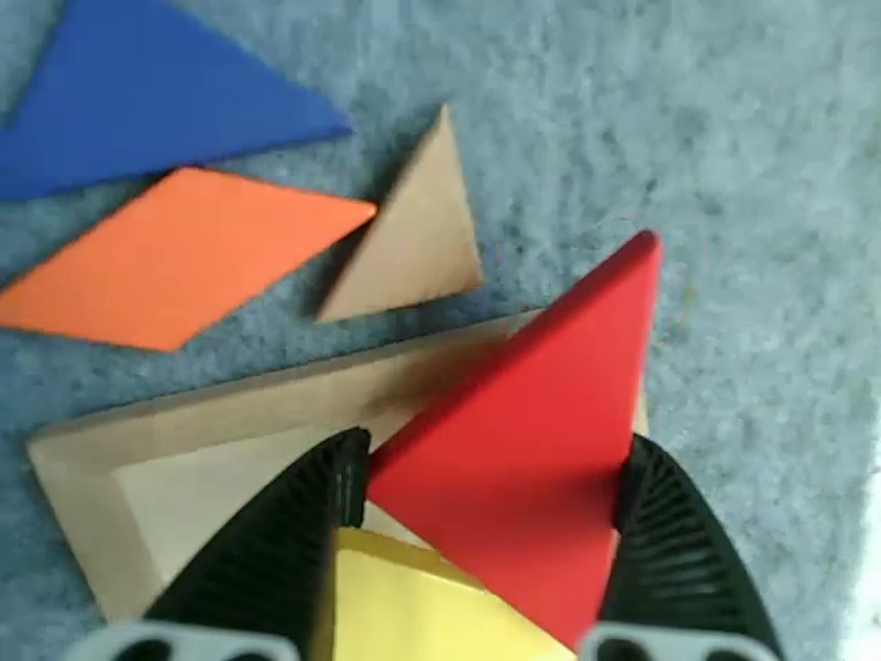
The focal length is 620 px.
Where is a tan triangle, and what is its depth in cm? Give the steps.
Position in the image: (405, 234)
Edge pixels: (379, 212), (481, 272)
Apparent span = √((481 − 379)² + (272 − 212)²) = 118 px
Physical span ≈ 2.2 cm
Distance = focal length × physical span / apparent span = 620 × 2.2 / 118 = 11.6 cm
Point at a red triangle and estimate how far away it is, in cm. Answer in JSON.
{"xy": [552, 386], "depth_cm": 10.3}
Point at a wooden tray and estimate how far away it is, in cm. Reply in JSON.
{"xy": [193, 412], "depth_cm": 11.8}
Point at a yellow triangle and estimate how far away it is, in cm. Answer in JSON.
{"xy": [415, 607], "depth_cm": 13.5}
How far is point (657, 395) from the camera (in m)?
0.142
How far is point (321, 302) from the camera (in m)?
0.125
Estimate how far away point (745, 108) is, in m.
0.127
